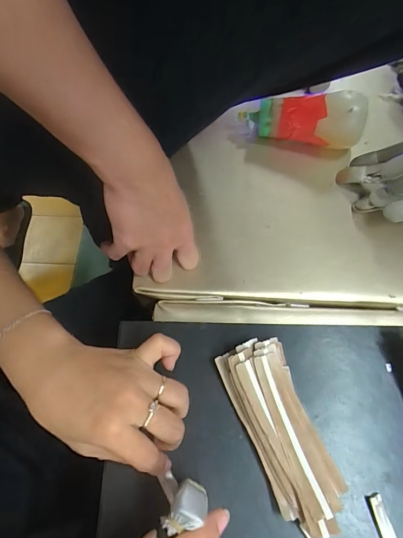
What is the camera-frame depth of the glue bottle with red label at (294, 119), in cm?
42.4
